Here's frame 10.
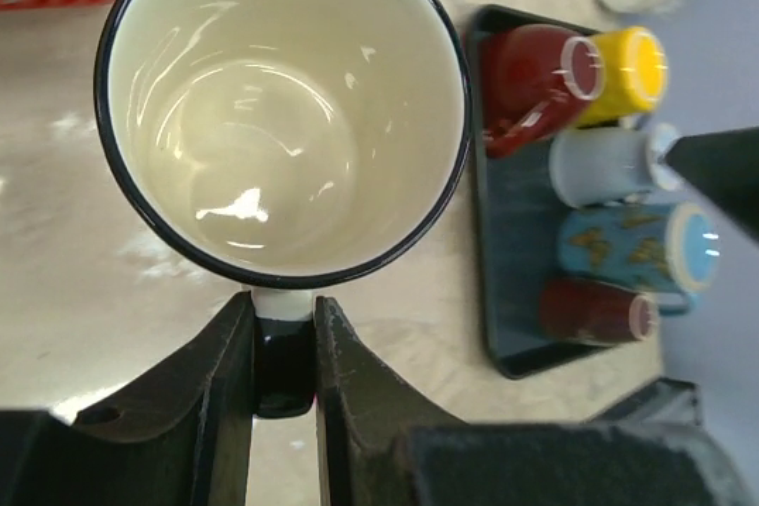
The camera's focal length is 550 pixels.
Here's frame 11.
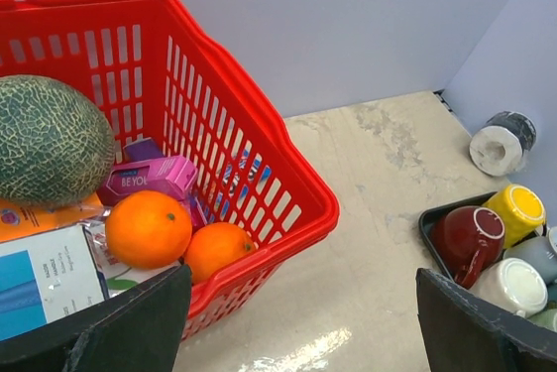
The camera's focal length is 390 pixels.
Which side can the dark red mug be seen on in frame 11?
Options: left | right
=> right
